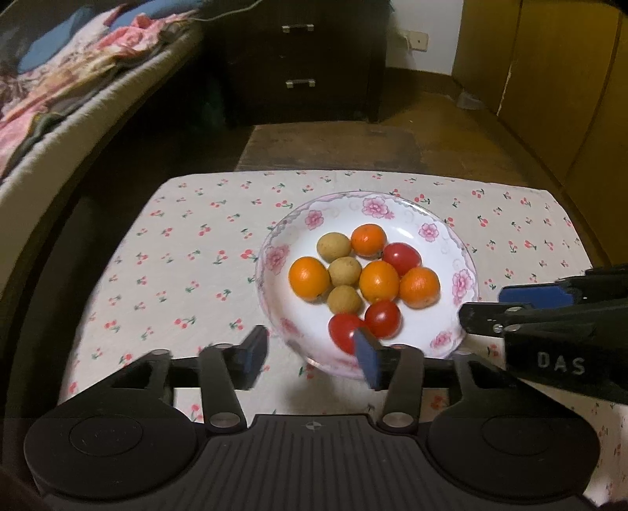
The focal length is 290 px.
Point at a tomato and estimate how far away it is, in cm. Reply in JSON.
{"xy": [382, 318], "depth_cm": 21.5}
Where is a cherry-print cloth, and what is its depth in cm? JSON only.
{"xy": [177, 284], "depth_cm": 26.9}
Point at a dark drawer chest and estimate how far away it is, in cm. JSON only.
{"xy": [306, 59], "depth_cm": 77.4}
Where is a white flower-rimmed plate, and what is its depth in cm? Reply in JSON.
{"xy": [432, 329], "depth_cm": 22.5}
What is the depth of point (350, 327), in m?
0.207
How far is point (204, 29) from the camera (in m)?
0.646
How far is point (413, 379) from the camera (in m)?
0.079
